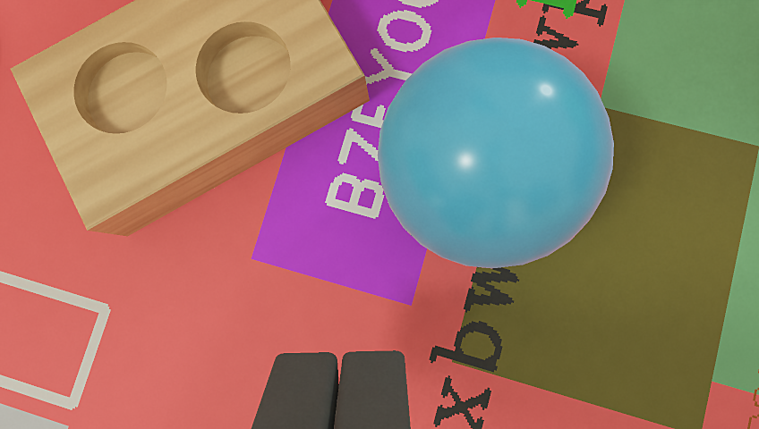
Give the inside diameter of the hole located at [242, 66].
2.7 cm
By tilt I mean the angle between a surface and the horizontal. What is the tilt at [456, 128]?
23 degrees
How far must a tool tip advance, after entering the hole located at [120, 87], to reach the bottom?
0.6 cm
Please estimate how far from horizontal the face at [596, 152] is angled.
41 degrees
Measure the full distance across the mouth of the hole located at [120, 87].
2.7 cm
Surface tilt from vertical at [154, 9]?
90 degrees
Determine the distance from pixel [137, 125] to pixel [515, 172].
11.1 cm
